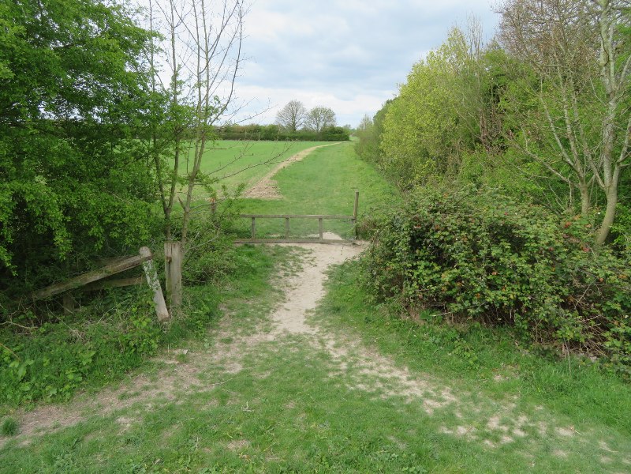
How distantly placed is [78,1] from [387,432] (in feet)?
22.9

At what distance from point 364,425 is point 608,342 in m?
3.82

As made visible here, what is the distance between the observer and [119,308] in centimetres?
657

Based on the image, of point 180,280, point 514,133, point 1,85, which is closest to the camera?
point 1,85

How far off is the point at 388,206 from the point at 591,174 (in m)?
4.77

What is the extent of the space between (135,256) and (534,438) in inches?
245

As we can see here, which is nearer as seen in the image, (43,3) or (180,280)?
(43,3)

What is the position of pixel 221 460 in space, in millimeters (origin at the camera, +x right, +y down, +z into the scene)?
(-971, 2295, 3912)

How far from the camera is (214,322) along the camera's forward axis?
7.34 metres

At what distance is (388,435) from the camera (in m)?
4.27

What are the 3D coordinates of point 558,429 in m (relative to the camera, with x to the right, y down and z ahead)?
(2.80, 2.22, 4.39)

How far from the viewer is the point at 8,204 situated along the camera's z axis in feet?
15.8

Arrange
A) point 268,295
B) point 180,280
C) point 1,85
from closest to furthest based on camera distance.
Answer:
1. point 1,85
2. point 180,280
3. point 268,295

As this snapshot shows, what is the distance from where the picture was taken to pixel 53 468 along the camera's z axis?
384 cm

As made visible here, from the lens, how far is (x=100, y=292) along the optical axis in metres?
7.13

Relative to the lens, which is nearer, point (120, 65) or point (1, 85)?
point (1, 85)

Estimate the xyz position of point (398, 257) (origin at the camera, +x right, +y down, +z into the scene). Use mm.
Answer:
(1593, 400, 7273)

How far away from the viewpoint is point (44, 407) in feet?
16.1

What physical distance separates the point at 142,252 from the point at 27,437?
289 cm

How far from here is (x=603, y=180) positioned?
8266 millimetres

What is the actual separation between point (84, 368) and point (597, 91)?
11.6m

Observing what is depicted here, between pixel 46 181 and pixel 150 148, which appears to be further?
pixel 150 148

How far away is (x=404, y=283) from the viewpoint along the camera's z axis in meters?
7.16
